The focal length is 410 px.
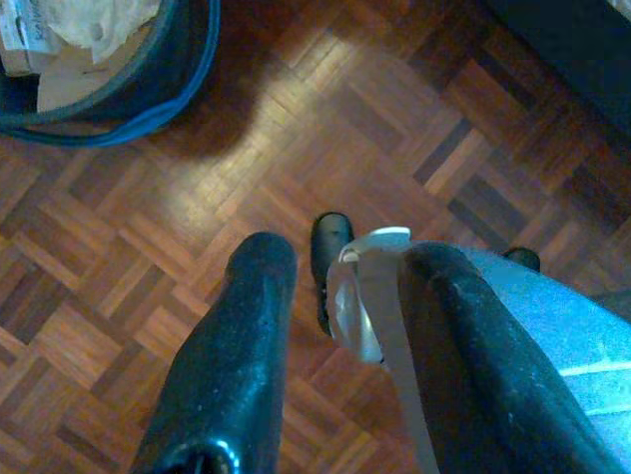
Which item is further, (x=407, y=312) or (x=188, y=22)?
(x=188, y=22)

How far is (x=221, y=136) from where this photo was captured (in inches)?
24.47

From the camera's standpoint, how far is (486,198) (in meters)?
0.642

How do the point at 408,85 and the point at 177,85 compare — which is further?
the point at 408,85

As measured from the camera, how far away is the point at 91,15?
464mm

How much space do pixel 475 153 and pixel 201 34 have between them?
436 millimetres

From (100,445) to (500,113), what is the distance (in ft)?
2.782

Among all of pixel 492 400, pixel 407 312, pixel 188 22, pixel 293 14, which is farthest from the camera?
pixel 293 14

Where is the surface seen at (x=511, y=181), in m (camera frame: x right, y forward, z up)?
(0.309, 0.639, 0.087)

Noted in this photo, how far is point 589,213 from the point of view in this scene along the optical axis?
2.117 ft

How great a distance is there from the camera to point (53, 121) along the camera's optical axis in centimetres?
36.4

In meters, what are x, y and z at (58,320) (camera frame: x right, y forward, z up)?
(-0.416, 0.659, -0.135)

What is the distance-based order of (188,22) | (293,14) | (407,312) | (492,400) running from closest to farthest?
(492,400) → (407,312) → (188,22) → (293,14)

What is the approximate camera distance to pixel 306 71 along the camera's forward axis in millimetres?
612

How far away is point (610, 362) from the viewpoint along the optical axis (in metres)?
0.110

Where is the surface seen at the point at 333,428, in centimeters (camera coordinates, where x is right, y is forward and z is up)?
(3.0, 68.2, -32.1)

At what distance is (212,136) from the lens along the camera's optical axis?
0.621 metres

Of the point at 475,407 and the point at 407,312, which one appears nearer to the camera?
the point at 475,407

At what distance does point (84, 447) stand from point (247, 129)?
23.54 inches

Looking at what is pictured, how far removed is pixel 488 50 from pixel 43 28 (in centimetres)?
59.3

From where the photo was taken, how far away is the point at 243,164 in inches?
24.70

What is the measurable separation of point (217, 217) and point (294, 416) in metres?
0.352

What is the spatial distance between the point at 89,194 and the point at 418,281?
0.663 m
